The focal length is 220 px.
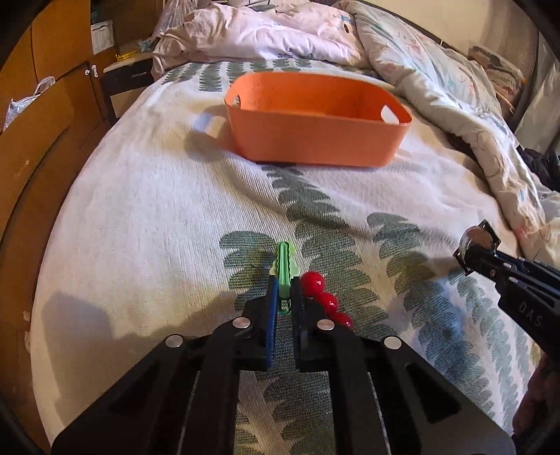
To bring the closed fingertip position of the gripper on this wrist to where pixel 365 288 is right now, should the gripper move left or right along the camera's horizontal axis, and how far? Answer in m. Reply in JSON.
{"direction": "right", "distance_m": 0.066}

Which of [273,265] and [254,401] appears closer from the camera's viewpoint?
[254,401]

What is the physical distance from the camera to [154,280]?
5.20 inches

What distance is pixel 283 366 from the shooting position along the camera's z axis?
0.384 ft

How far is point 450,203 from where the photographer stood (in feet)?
0.692

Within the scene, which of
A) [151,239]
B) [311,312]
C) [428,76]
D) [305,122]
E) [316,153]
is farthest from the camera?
[428,76]

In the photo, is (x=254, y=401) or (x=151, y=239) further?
(x=151, y=239)

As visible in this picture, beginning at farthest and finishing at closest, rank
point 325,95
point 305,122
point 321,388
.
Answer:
point 325,95 → point 305,122 → point 321,388

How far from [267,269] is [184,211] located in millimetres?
84

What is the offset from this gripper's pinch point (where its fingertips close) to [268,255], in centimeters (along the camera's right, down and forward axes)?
(-0.9, -1.4, 3.4)

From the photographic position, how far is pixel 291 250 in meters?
0.170

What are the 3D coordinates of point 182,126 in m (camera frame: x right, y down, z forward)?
(-0.127, -0.131, 0.235)

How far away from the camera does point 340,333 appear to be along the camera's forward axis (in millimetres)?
67

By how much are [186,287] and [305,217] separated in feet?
0.353

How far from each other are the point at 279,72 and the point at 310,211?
0.683 ft

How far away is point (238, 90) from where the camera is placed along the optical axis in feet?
0.738

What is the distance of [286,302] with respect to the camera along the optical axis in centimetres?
11.8

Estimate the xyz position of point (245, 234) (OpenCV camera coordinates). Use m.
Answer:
(-0.029, 0.005, 0.171)

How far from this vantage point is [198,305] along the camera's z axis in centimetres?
13.1

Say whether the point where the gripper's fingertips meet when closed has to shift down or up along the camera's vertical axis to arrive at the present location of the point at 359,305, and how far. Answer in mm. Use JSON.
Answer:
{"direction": "down", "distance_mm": 24}

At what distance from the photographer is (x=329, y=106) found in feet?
0.921

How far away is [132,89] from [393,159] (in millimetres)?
1326

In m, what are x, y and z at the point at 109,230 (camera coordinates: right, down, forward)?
(-0.150, 0.002, 0.146)

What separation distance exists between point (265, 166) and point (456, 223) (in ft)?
0.742

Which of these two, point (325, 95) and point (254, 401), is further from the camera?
point (325, 95)

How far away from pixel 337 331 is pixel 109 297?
0.155m

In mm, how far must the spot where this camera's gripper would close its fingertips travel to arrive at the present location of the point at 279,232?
56
